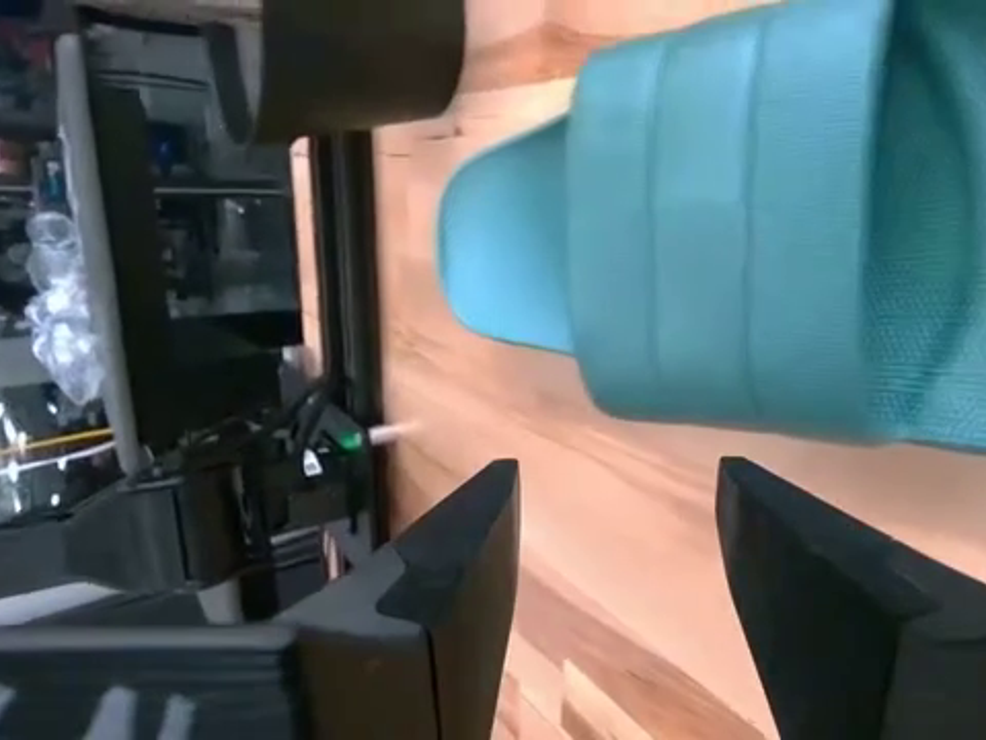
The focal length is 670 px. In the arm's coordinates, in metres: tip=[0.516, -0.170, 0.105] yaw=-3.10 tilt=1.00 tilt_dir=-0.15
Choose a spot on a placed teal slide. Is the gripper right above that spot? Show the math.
Placed teal slide: pixel (845, 227)
Going straight down, the gripper lands at: (856, 426)
Offset right in the picture ≈ 0.000 m
Offset up in the picture ≈ 0.041 m
Picture right, in the arm's axes = (cos(yaw), sin(yaw)) = (cos(-3.10), sin(-3.10)) = (-0.999, -0.042)
Picture up, in the arm's axes = (-sin(yaw), cos(yaw)) = (0.042, -0.999)
Move = offset right × picture right + offset up × picture up = 0.000 × (-0.999, -0.042) + 0.041 × (0.042, -0.999) = (0.002, -0.041) m
Target = tip + move = (0.516, -0.170) + (0.002, -0.041) = (0.518, -0.211) m
Distance to move = √(0.002² + (-0.041)²) = 0.041 m
Lined up (within 0.02 m)? 0.041 ≥ 0.02, so no
